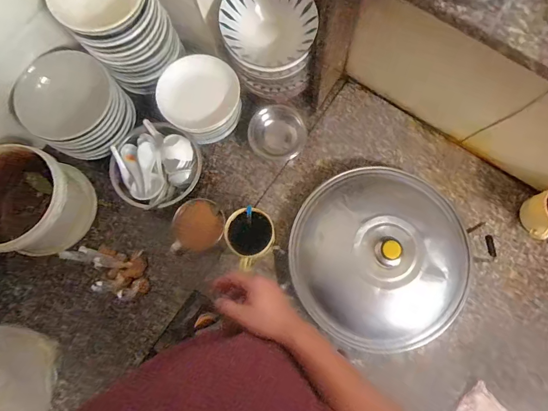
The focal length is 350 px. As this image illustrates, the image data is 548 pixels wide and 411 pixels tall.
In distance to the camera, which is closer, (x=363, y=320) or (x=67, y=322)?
(x=363, y=320)

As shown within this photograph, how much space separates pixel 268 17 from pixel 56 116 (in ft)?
1.619

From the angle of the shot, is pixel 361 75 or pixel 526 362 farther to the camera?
pixel 361 75

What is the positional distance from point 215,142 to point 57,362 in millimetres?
573

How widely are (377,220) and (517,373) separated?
435 millimetres

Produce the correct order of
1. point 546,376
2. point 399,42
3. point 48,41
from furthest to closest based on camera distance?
point 399,42
point 48,41
point 546,376

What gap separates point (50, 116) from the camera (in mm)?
778

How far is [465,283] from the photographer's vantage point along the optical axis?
2.355 ft

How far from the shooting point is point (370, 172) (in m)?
0.762

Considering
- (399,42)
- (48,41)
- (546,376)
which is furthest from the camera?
(399,42)

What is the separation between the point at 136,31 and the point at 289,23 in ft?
0.989

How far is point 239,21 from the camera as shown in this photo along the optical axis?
736 mm

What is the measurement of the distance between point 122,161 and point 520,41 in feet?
2.474

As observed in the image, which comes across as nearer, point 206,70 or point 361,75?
point 206,70

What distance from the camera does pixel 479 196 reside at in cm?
78.8

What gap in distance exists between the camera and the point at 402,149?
0.830 meters

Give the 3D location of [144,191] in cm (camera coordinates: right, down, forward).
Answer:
(-28.2, -3.1, 80.2)

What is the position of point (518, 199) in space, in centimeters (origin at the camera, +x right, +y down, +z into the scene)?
(57.2, -1.4, 77.0)

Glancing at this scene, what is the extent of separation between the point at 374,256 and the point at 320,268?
113mm

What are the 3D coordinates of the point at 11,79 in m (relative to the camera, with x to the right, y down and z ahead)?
(-0.517, -0.250, 0.746)

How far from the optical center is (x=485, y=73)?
82.9cm

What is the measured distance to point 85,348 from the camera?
30.84 inches

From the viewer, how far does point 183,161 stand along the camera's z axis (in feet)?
2.591
